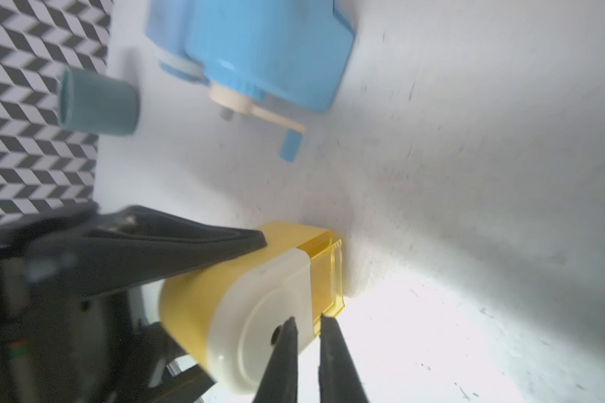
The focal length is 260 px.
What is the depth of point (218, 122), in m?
0.244
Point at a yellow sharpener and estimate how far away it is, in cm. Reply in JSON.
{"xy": [227, 304], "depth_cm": 10.3}
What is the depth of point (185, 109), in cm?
28.0
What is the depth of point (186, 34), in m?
0.140
